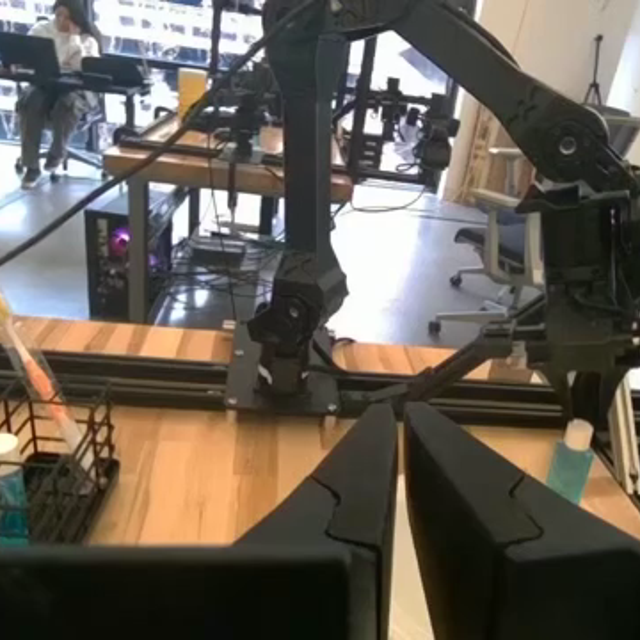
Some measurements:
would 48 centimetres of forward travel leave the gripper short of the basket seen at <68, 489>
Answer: Nope
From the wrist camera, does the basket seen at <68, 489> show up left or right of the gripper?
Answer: Left
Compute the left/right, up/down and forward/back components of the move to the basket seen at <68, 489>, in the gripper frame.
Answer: 24.0 centimetres to the left, 22.9 centimetres down, 29.4 centimetres forward
